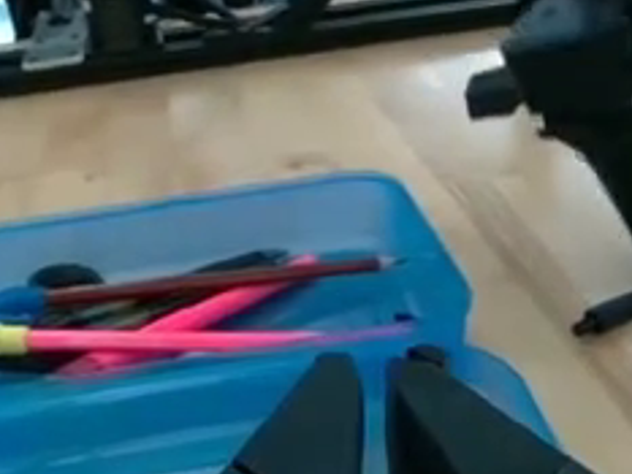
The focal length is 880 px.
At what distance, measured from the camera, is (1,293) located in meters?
0.367

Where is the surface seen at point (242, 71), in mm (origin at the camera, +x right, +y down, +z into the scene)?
(-60, -135, 713)

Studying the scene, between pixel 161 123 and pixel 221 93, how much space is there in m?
0.066

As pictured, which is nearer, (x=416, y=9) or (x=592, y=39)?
(x=592, y=39)

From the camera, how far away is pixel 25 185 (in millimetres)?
556

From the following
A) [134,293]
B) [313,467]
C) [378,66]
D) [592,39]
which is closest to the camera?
[313,467]

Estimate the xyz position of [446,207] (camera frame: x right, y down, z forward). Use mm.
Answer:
(69, -16, 474)

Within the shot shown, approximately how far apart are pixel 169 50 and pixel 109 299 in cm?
39.4

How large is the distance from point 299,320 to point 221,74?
37.1cm

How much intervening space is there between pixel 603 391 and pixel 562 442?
0.109ft

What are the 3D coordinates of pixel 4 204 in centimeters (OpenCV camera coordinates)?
(-19.3, -2.0, 53.3)

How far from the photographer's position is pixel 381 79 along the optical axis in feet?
2.159

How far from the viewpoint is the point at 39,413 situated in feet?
0.983

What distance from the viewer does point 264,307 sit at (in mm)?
399

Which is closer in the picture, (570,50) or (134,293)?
(570,50)

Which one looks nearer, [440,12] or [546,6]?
[546,6]

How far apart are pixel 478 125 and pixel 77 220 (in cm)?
26.9

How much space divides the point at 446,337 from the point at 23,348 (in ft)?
0.545

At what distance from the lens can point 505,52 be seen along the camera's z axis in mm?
332

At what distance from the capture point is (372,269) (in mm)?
405

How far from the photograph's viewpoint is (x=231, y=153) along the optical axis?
1.859 ft

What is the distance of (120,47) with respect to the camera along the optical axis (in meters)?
0.729

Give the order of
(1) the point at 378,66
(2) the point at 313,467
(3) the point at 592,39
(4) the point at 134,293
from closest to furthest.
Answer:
(2) the point at 313,467 → (3) the point at 592,39 → (4) the point at 134,293 → (1) the point at 378,66
